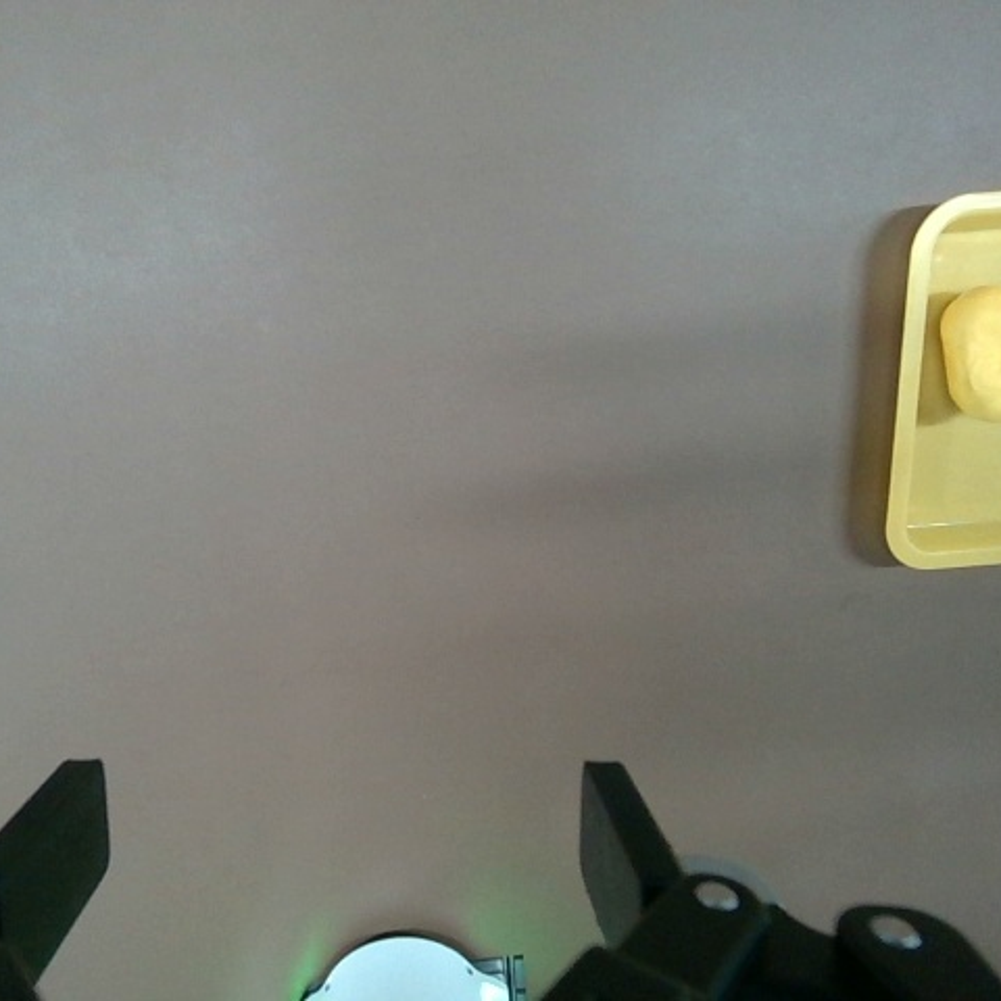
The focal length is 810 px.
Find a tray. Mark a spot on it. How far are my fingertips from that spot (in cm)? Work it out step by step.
Where the fingertips would meet: pixel (345, 815), depth ≈ 16.4 cm
Tray: pixel (970, 480), depth ≈ 59.7 cm
Forward = object depth - fingertip depth = 59.7 - 16.4 = 43.3 cm
Right of the fingertips ≈ 43.8 cm
Down from the fingertips ≈ -8.4 cm
Straight-line distance = √(forward² + right² + down²) = √(43.3² + 43.8² + (-8.4)²) = 62.2 cm
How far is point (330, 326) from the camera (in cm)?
55.0
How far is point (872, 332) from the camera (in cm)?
56.5
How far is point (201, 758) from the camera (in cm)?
62.9
